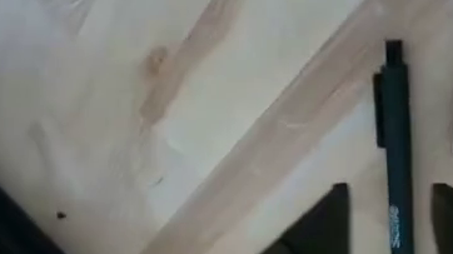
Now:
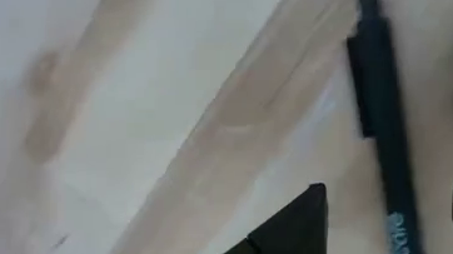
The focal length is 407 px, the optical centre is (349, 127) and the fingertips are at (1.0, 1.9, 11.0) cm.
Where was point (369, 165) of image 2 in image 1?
[381, 167]
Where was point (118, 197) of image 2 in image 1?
[201, 157]
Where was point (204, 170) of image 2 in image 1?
[264, 149]
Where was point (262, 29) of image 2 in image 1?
[314, 55]
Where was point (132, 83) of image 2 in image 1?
[217, 79]
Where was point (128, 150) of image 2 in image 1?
[211, 126]
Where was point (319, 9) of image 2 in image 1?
[360, 45]
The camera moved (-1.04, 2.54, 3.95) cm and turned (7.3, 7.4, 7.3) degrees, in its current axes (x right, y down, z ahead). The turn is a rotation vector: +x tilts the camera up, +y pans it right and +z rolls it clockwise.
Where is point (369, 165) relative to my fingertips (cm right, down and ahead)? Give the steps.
Match in image 1: (381, 167)
Lens distortion: small
Corrected for the turn = (381, 167) rotated by (-7.3, -7.4, -7.3) degrees = (337, 219)
Shift in y = 219 - 165 = 54 px
Pixels from centre = 219 - 127 = 92 px
Depth = (focal length · move down - pixels from centre · move ahead) / shift = (407 · 2.54 - 92 · 3.95) / 54 = (1033.78 - 363.4) / 54 = 670.38 / 54 = 12.4 cm
Right of the camera = (x - centre x) · depth / focal length = (369 - 349) · 12.4 / 407 = 0.6 cm
Down from the camera = (y - centre y) · depth / focal length = (165 - 127) · 12.4 / 407 = 1.2 cm
From the fingertips = (right, down, depth) - fingertips = (0.6, 1.2, 12.4) - (1.0, 1.9, 11.0) = (-0.4, -0.7, 1.4) cm
Would the fingertips close on that exact spot? no
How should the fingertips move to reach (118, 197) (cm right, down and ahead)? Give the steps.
Match in image 1: (201, 157)
Lens distortion: small
Corrected for the turn = (201, 157) rotated by (-7.3, -7.4, -7.3) degrees = (143, 237)
Shift in y = 237 - 197 = 40 px
Pixels from centre = 237 - 127 = 110 px
Depth = (focal length · move down - pixels from centre · move ahead) / shift = (407 · 2.54 - 110 · 3.95) / 40 = (1033.78 - 434.5) / 40 = 599.28 / 40 = 15.0 cm
Right of the camera = (x - centre x) · depth / focal length = (118 - 349) · 15.0 / 407 = -8.5 cm
Down from the camera = (y - centre y) · depth / focal length = (197 - 127) · 15.0 / 407 = 2.6 cm
From the fingertips = (right, down, depth) - fingertips = (-8.5, 2.6, 15.0) - (1.0, 1.9, 11.0) = (-9.5, 0.7, 4.0) cm
Would the fingertips close on that exact spot? no
